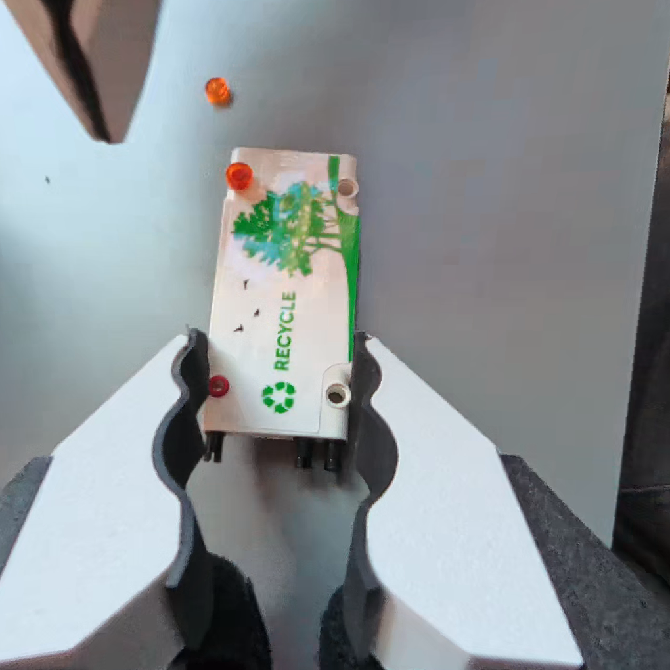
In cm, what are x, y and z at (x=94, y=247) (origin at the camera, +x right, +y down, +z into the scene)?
(-8.3, -2.8, 17.8)

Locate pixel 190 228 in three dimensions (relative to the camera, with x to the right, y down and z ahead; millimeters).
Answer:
(-50, -34, 177)

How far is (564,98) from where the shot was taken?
0.181 meters

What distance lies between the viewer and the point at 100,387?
0.159 m

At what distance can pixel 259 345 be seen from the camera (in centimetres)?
14.7

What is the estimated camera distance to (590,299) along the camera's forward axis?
15.6 cm

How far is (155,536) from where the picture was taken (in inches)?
2.86

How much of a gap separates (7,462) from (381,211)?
5.55 inches

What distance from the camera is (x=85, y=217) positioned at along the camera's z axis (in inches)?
7.20

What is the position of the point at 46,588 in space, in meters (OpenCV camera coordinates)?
(-0.039, 0.034, 0.063)

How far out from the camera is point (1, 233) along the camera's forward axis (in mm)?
184

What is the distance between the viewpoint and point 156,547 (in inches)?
2.78

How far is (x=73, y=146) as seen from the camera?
0.195m
